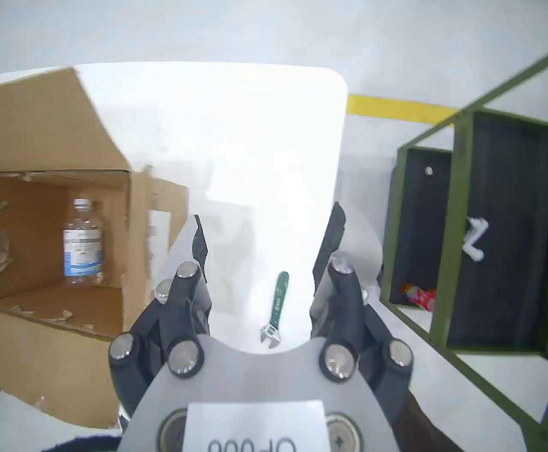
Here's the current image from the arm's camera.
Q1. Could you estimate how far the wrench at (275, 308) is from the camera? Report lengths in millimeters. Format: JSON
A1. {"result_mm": 404}

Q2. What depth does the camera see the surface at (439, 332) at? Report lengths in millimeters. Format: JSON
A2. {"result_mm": 517}

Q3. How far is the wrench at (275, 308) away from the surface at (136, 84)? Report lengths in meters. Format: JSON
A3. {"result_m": 0.560}

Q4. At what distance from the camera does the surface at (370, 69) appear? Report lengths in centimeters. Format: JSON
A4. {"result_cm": 97.7}

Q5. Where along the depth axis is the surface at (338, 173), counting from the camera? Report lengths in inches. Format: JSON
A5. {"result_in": 39.2}

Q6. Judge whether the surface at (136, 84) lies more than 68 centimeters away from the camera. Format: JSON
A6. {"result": false}

